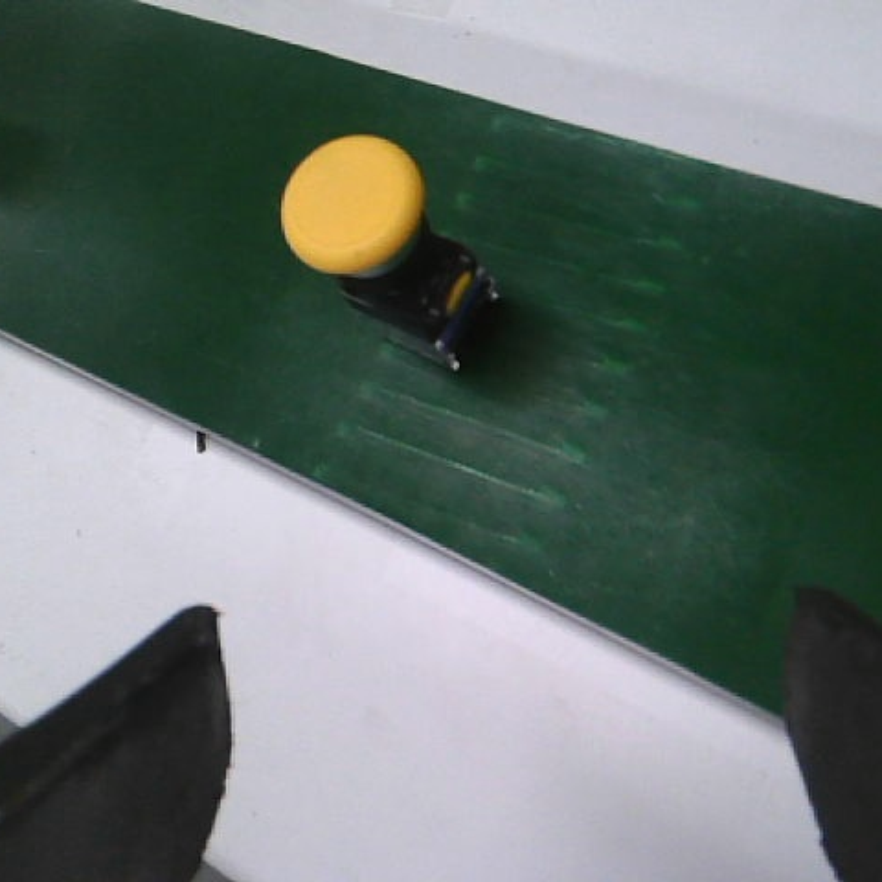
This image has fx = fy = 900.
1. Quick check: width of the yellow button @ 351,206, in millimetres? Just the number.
37
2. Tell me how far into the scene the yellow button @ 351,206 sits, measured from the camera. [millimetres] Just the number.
224
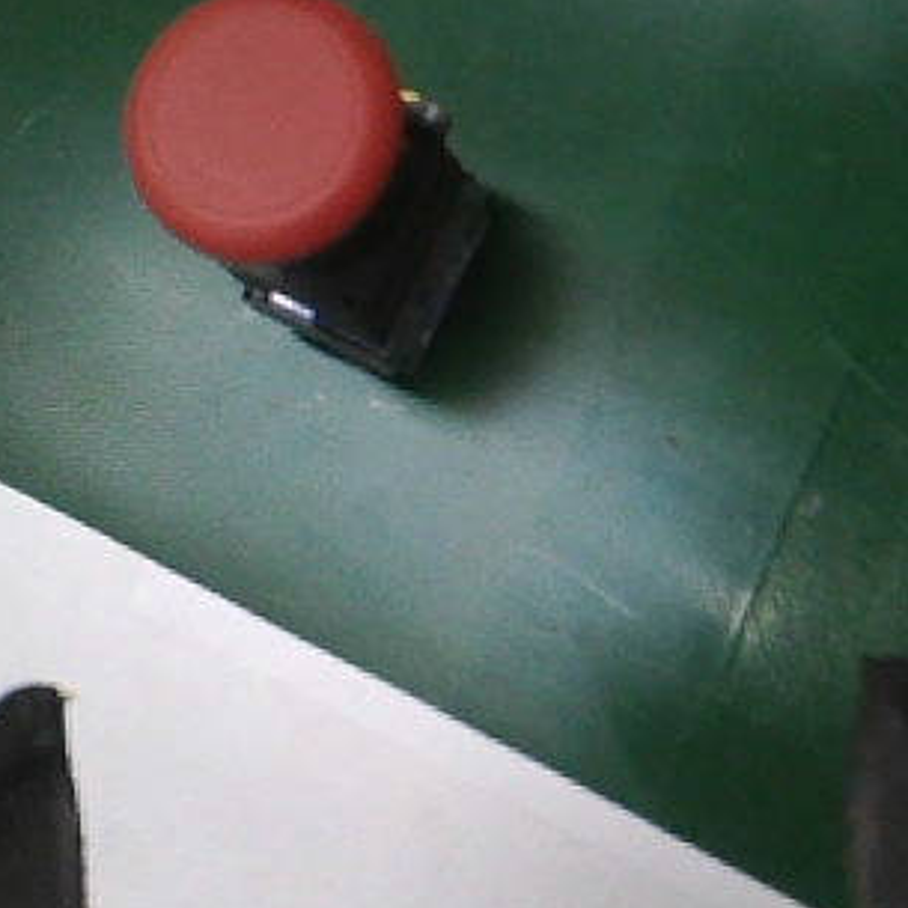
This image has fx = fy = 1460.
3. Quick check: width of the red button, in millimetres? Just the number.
36
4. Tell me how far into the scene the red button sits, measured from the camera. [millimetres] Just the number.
186
